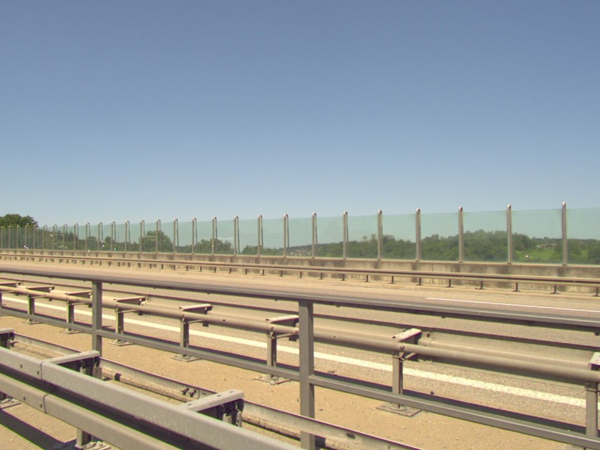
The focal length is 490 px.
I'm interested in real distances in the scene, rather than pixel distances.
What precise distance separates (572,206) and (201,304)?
1585cm

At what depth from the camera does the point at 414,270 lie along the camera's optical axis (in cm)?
2419

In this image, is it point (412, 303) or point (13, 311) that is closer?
point (13, 311)

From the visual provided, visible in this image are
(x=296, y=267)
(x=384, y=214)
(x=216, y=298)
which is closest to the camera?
(x=216, y=298)

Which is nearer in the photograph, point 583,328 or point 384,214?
point 583,328

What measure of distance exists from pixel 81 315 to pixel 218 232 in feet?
74.8

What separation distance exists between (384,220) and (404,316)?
13643mm

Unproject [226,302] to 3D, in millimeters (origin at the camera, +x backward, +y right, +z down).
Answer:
(-13930, -2158, 2173)

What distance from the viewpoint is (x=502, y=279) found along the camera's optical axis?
20925mm

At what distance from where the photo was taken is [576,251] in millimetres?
20806

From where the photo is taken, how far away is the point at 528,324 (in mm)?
11162

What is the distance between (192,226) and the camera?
3361 centimetres

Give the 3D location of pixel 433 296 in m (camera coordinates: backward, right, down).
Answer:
(-18.95, 4.95, 2.62)

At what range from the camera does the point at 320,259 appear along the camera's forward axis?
89.8 feet

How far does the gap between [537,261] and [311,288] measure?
30.6ft

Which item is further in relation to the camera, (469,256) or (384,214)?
(384,214)

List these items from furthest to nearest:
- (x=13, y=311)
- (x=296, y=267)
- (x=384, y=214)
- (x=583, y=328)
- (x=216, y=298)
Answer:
(x=296, y=267) → (x=384, y=214) → (x=216, y=298) → (x=583, y=328) → (x=13, y=311)

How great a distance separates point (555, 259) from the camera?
69.1 ft

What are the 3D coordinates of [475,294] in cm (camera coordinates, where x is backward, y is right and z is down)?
(-2073, 703, 276)

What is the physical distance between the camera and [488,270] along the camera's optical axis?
73.4 ft

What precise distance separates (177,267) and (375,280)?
1416 cm

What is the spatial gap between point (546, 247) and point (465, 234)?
3.15 metres

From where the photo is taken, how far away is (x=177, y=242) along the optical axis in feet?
113
